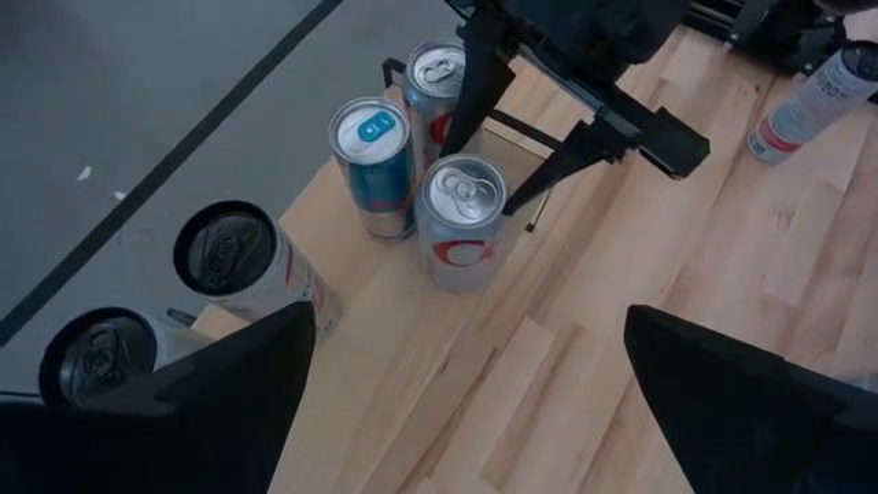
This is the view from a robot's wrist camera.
**Estimate the paler can at (461, 192)'s real width, not how big it looks in the image.**
roughly 2.3 inches

**closer one? the paler can at (461, 192) / the red-and-white can at (840, 87)**
the paler can

**Give the depth of the silver-topped can at (436, 61) relative to the camera.**
roughly 12.5 inches

